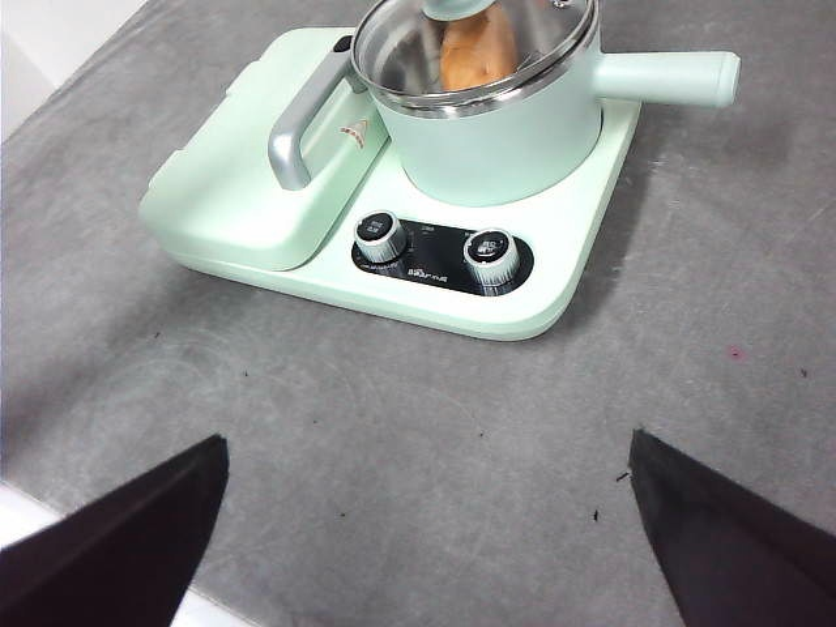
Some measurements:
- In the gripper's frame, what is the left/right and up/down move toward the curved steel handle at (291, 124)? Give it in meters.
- You'd move 0.096 m to the left and 0.045 m up.
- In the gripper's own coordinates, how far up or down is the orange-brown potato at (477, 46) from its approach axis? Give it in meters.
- The up/down move of the end effector in its own frame that lines it up with the orange-brown potato at (477, 46) is 0.094 m up.
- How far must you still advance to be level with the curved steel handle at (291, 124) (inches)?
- 12.9 in or so.
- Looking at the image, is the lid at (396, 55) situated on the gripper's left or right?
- Left, as far as I can tell.
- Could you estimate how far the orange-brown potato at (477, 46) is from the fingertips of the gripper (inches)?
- Estimated at 12.9 in.
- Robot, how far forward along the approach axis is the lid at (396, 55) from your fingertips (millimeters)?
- Roughly 348 mm.
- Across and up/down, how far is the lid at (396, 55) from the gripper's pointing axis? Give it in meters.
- The alignment correction needed for the lid at (396, 55) in the gripper frame is 0.023 m to the left and 0.090 m up.
